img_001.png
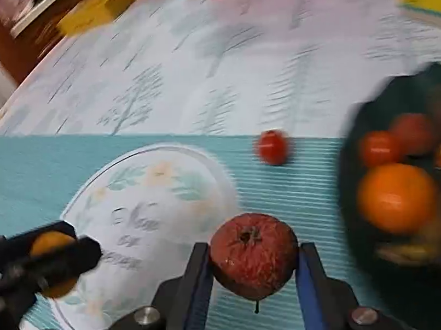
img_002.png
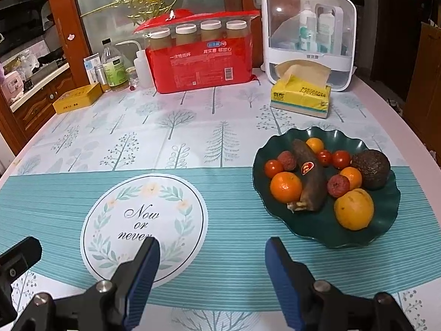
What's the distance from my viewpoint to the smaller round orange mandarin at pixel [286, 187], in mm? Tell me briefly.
About 285 millimetres.
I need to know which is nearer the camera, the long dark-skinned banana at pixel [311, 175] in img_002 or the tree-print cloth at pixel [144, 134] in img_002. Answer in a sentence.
The long dark-skinned banana is in front.
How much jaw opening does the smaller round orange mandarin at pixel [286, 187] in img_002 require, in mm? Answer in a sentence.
It measures about 44 millimetres.
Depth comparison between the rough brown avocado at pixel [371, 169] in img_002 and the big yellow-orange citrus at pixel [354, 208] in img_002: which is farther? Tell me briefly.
the rough brown avocado
